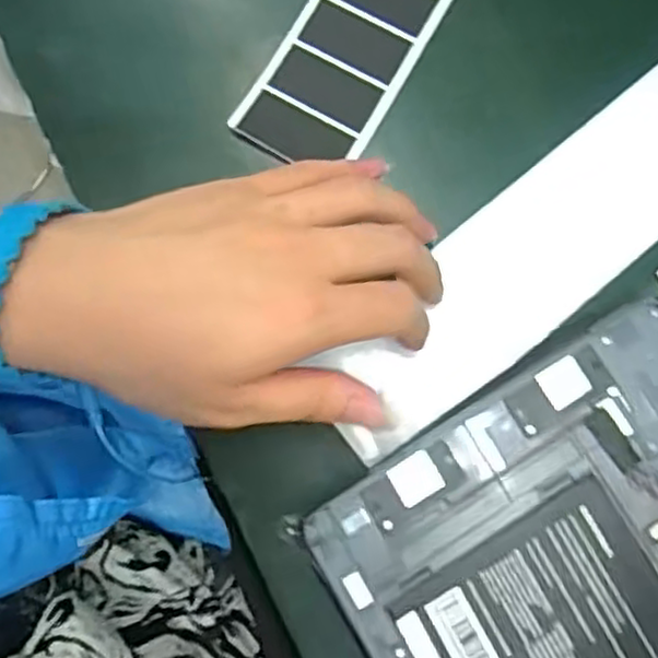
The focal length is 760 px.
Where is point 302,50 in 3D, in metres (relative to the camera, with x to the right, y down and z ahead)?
(-0.013, -0.130, 0.340)

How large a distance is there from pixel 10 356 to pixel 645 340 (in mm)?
229

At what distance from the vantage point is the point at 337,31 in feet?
1.12

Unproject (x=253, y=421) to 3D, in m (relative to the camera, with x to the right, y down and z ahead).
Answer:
(-0.026, 0.030, 0.269)

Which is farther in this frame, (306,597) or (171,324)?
(306,597)

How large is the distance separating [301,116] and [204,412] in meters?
0.15

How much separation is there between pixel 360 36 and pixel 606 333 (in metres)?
0.17

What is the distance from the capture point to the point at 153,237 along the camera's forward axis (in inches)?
9.93

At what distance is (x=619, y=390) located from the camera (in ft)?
0.97

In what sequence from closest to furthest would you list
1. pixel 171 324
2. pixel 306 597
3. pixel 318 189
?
pixel 171 324, pixel 318 189, pixel 306 597

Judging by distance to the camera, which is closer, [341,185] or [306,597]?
[341,185]

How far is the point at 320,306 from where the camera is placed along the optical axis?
0.838ft

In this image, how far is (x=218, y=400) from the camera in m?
0.26

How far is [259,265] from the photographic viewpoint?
25.5 centimetres

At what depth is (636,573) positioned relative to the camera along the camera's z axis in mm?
291

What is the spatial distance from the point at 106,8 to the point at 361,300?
203mm

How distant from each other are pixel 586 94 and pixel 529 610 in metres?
0.21

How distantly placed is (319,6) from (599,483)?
239mm

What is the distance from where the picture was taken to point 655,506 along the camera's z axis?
292mm

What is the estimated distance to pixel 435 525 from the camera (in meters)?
0.29

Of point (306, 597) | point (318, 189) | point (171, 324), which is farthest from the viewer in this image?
point (306, 597)

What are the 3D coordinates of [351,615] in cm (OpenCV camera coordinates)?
(0.8, 10.1, 29.1)
